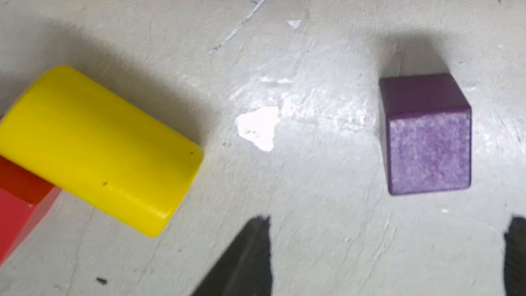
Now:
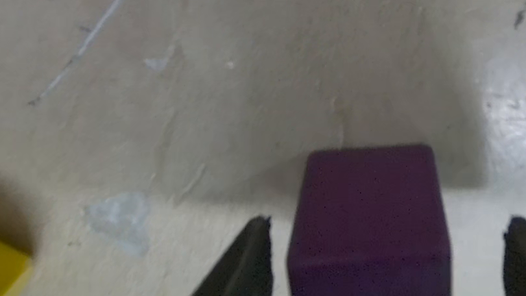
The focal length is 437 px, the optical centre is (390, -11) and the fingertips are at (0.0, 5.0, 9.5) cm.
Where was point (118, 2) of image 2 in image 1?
out of view
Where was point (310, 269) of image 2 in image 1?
[398, 121]
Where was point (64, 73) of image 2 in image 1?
[237, 29]
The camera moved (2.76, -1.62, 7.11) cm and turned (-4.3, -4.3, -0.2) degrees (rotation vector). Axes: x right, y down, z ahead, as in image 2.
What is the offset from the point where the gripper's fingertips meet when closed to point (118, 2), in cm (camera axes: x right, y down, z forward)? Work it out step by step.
Match in image 1: out of view, so can't triangulate
Depth ≈ 9.3 cm
Right of the camera = (x - centre x) × depth / focal length = (118 - 390) × 9.3 / 437 = -5.8 cm
Down from the camera = (y - centre y) × depth / focal length = (2 - (-11)) × 9.3 / 437 = 0.3 cm
From the fingertips = (right, down, depth) - fingertips = (-5.8, 0.3, 9.3) - (0.0, 5.0, 9.5) = (-5.8, -4.7, -0.2) cm
Would the fingertips close on that exact spot? no
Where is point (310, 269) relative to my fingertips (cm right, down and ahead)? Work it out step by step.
Match in image 1: (398, 121)
Lens distortion: small
Corrected for the turn = (398, 121) rotated by (4.3, 4.3, 0.2) degrees = (430, 86)
Disparity in y = 86 - 269 = -183 px
Pixels from centre = 86 - (-11) = 97 px
Depth = (focal length × move down - pixels from centre × move ahead) / disparity = (437 × (-1.62) - 97 × 7.11) / (-183) = (-707.94 - 689.67) / (-183) = -1397.61 / (-183) = 7.6 cm
Right of the camera ≈ -1.4 cm
Down from the camera ≈ 4.6 cm
From the fingertips = (right, down, depth) - fingertips = (-1.4, 4.6, 7.6) - (0.0, 5.0, 9.5) = (-1.4, -0.4, -1.9) cm
Would the fingertips close on that exact spot? maybe
